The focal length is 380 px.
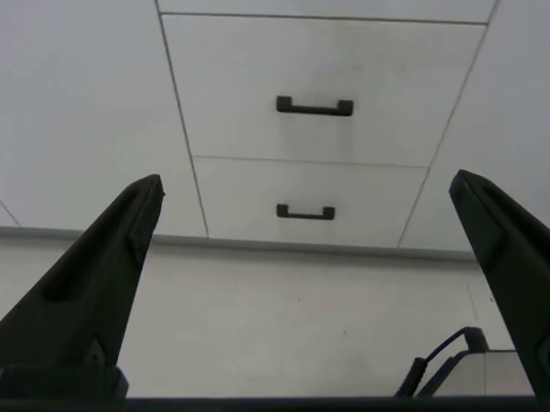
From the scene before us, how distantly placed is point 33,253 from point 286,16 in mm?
737

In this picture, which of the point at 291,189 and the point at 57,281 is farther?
the point at 291,189

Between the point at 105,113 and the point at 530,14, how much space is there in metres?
0.517

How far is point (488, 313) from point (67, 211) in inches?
32.27

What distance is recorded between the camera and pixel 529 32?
40.0 centimetres

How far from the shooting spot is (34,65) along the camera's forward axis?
0.476 metres

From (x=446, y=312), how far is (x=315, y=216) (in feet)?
1.148

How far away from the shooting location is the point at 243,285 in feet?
2.533

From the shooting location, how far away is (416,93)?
1.526 ft

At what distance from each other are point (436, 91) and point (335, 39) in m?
0.142

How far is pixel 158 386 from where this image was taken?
0.648 meters

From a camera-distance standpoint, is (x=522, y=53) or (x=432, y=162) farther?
(x=432, y=162)

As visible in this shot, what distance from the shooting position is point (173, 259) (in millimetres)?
812

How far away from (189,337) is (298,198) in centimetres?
33.0

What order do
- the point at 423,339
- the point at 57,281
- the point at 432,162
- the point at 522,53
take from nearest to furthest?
the point at 57,281
the point at 522,53
the point at 432,162
the point at 423,339

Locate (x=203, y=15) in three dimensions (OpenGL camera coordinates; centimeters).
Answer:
(-7.6, 20.6, -41.5)

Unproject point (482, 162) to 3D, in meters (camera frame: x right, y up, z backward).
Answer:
(0.300, 0.062, -0.541)

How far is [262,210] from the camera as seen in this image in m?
0.648

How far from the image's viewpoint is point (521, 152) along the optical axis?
1.715 feet

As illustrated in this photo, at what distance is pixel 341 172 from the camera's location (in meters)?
0.572

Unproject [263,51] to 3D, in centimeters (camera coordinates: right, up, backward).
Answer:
(-1.3, 17.7, -44.1)

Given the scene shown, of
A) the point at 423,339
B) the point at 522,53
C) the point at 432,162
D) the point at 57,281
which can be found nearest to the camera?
the point at 57,281

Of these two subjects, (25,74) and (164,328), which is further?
(164,328)
